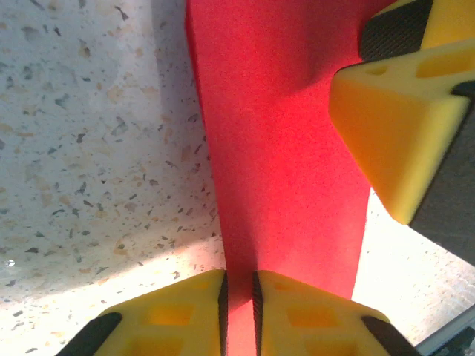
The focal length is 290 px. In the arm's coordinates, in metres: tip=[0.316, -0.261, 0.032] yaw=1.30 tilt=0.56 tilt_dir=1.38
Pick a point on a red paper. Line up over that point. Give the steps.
Red paper: pixel (292, 188)
Going straight down, the gripper lands at: (211, 246)
Error right in the picture: about 0.034 m
Error up in the picture: about 0.018 m
Picture right, in the arm's axes = (cos(yaw), sin(yaw)) = (cos(1.30), sin(1.30)) = (0.267, 0.964)
Picture up, in the arm's axes = (-sin(yaw), cos(yaw)) = (-0.964, 0.267)
Move = error right * picture right + error up * picture up = 0.034 * (0.267, 0.964) + 0.018 * (-0.964, 0.267) = (-0.008, 0.038) m
New position = tip + move = (0.316, -0.261) + (-0.008, 0.038) = (0.308, -0.223) m
Distance to move = sqrt((-0.008)^2 + 0.038^2) = 0.039 m
Lined up already (within 0.02 m)? 0.039 >= 0.02, so no
